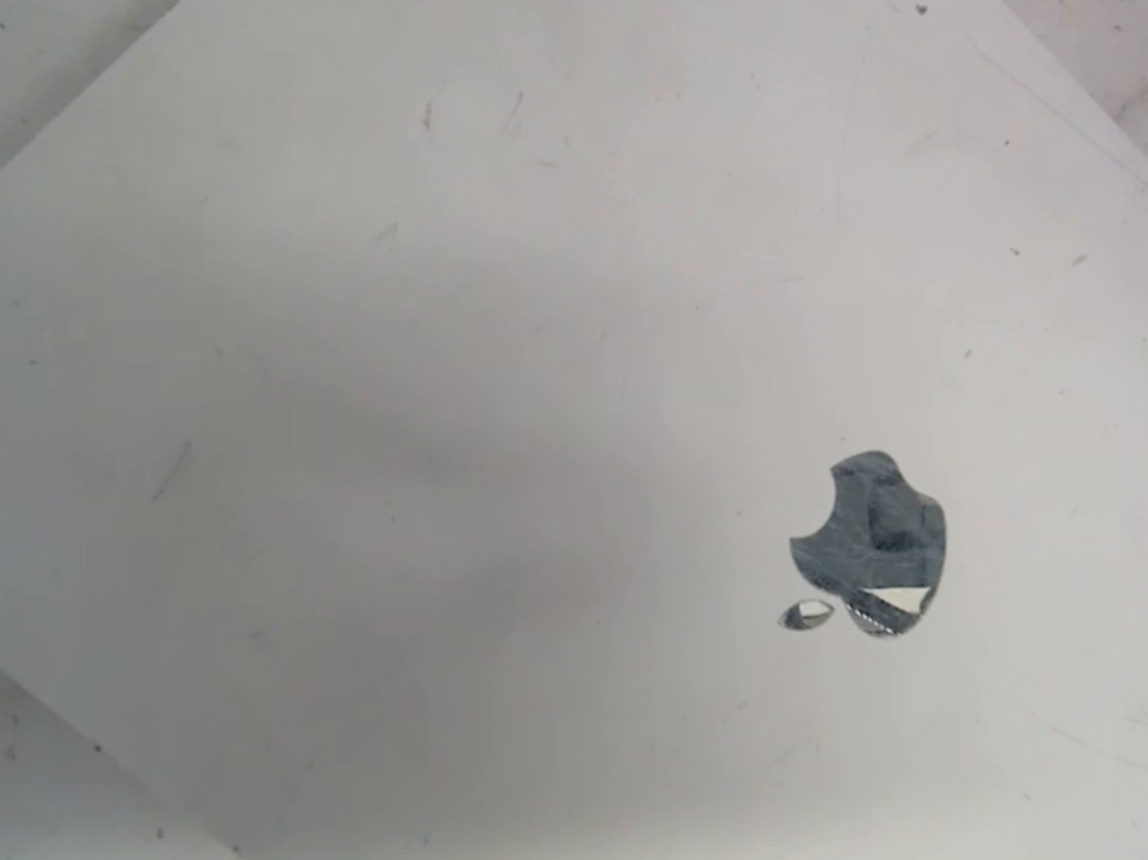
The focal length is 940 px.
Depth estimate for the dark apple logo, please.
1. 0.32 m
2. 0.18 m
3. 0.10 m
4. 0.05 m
2.
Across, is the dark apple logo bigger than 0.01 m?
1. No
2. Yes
2.
